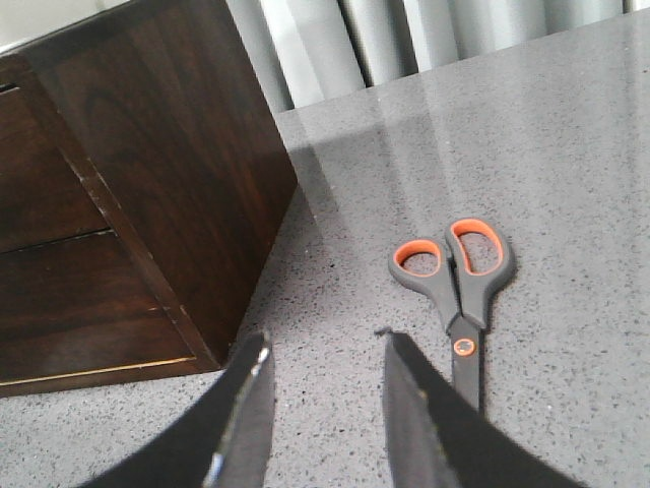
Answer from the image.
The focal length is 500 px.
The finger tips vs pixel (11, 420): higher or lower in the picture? higher
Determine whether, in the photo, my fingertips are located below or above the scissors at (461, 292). below
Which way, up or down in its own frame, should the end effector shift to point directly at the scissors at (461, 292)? down
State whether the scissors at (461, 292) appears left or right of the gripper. right
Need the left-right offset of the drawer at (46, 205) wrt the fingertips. left: 14.0cm
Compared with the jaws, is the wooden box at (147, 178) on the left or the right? left
